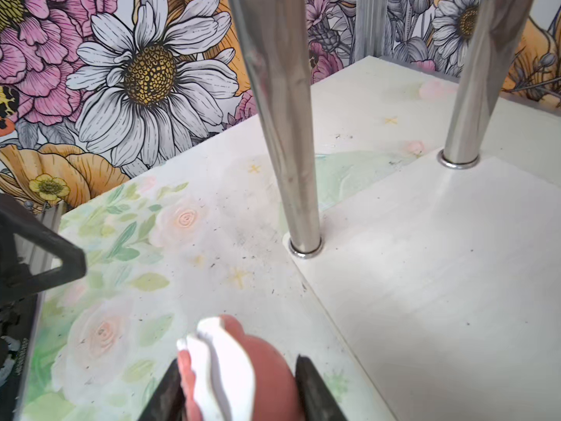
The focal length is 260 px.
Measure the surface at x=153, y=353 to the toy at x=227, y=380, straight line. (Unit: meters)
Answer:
approximately 0.25 meters
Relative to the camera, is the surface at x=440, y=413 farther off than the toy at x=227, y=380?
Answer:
yes
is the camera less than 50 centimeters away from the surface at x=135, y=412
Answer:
yes
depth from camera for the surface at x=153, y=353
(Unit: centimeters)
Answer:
approximately 26 centimeters
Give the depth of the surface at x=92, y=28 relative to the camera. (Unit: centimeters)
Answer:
approximately 38 centimeters
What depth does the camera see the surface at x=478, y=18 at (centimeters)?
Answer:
approximately 20 centimeters
